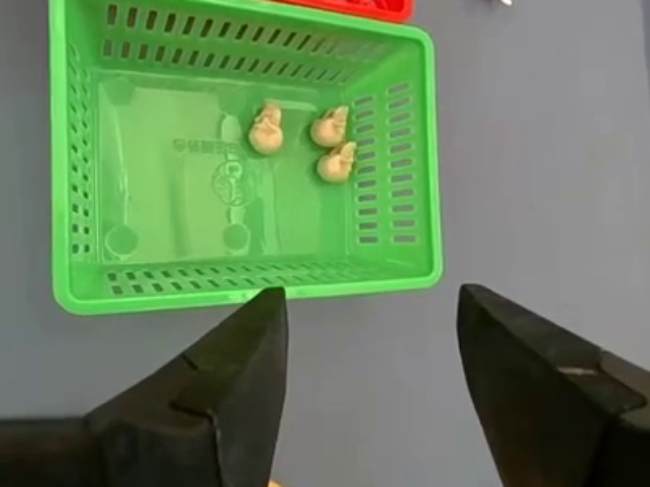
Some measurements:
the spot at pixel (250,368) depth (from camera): 2.9 in
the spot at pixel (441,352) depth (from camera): 11.8 in
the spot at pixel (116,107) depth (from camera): 8.8 in
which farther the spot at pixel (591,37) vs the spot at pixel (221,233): the spot at pixel (591,37)
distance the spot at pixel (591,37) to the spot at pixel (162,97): 11.8 in
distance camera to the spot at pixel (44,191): 8.4 in
